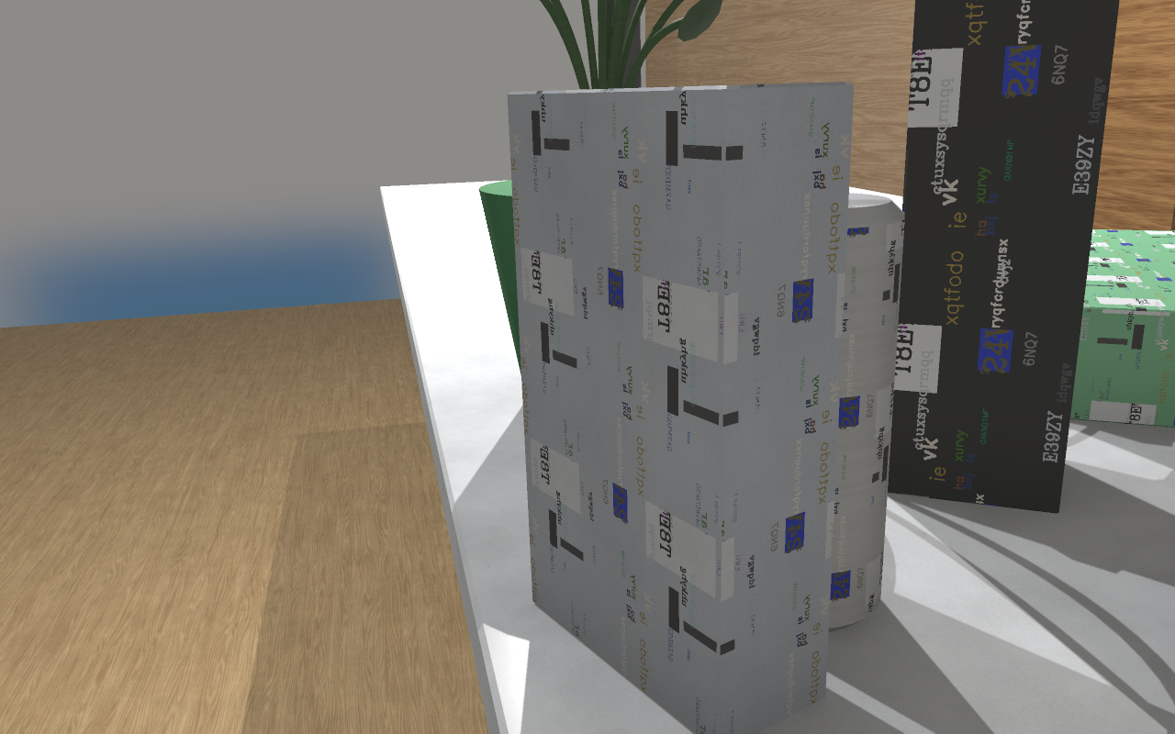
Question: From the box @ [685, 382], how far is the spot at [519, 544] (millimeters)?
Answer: 159

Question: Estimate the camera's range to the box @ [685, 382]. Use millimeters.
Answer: 234

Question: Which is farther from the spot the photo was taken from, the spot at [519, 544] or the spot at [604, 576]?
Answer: spot at [519, 544]

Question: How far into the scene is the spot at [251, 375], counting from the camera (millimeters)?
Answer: 3615

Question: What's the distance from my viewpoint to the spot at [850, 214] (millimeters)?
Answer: 266

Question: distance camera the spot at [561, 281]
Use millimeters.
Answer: 274

